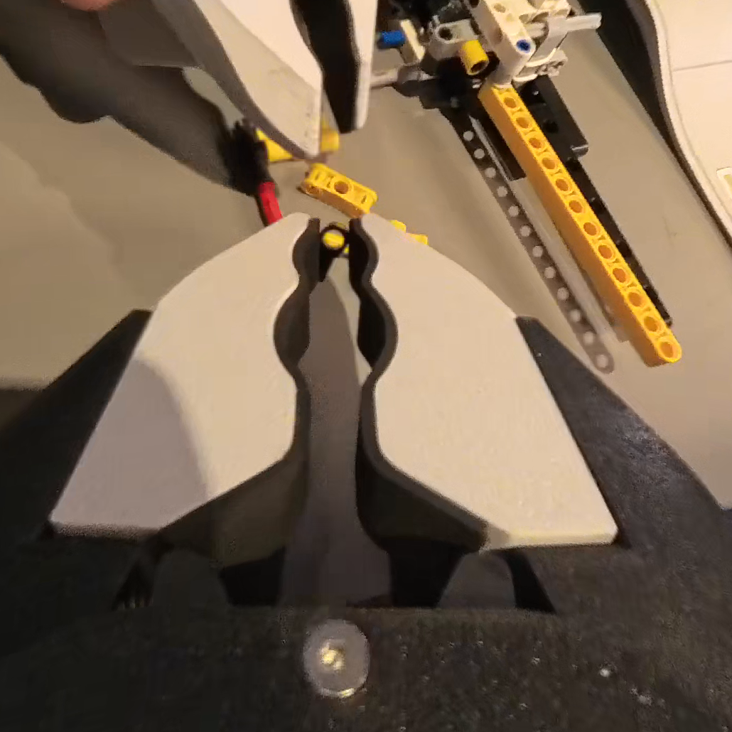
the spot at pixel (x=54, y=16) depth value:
16.1 cm.
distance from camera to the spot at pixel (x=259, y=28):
11.2 cm.
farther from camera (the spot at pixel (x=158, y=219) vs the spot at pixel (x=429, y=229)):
The spot at pixel (x=429, y=229).
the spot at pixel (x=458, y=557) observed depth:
7.4 cm.
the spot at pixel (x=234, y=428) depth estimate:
7.7 cm.
